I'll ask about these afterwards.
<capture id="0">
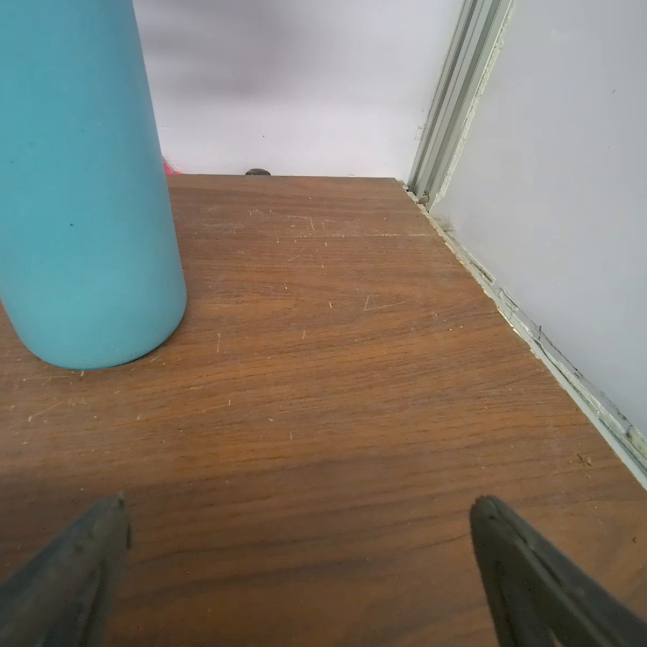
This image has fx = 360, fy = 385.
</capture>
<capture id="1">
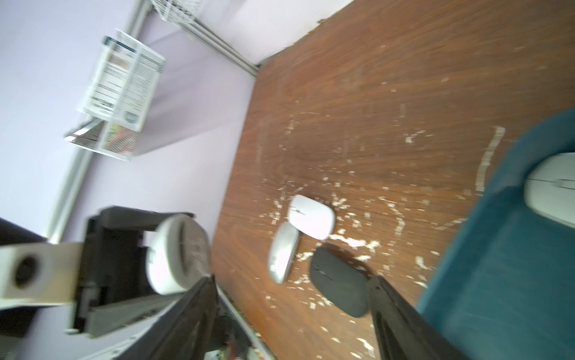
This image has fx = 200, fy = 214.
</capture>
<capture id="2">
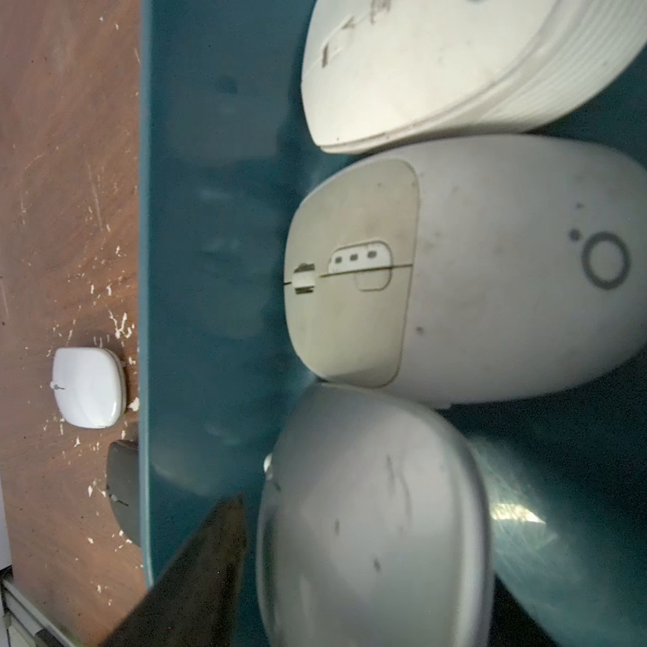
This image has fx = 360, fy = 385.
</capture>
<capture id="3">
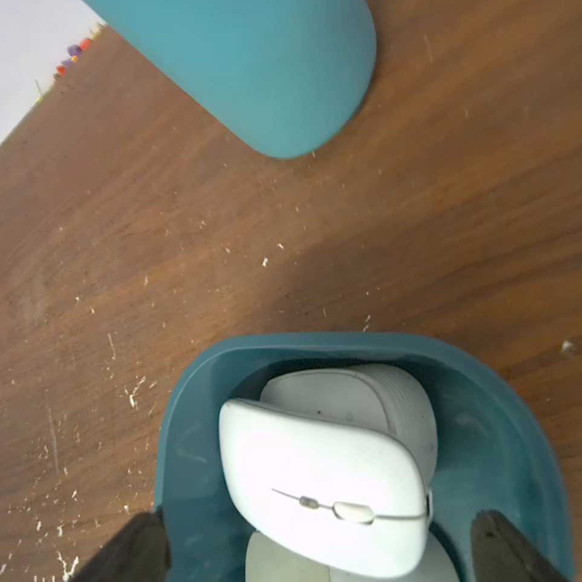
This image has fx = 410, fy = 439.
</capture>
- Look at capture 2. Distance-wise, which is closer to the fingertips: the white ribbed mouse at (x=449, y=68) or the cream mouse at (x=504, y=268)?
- The cream mouse is closer.
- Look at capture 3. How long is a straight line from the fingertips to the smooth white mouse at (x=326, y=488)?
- I'd put it at 6.1 centimeters.
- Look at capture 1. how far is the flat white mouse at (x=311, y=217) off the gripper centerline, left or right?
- About 3.7 centimeters to the right, I think.
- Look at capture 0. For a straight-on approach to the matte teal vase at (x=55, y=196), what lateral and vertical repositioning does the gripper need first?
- Needs 9.4 centimeters to the left and 6.3 centimeters up to point at the matte teal vase at (x=55, y=196).
